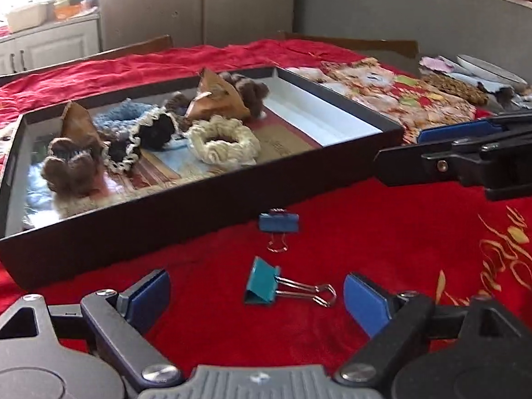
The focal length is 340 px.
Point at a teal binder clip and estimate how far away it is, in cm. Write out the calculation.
Position in the image: (263, 282)
Opposite edges: (248, 279), (333, 303)
Size in pixels = sqrt((333 - 248)**2 + (303 - 279)**2) = 88 px
True size ~ 4.8 cm
Distance from the camera = focal length * true size / size in pixels = 340 * 4.8 / 88 = 18.5 cm
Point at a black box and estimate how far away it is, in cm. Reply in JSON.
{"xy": [100, 237], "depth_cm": 17.8}
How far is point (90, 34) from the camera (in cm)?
145.0
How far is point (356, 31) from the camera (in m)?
1.300
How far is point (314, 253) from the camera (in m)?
0.210
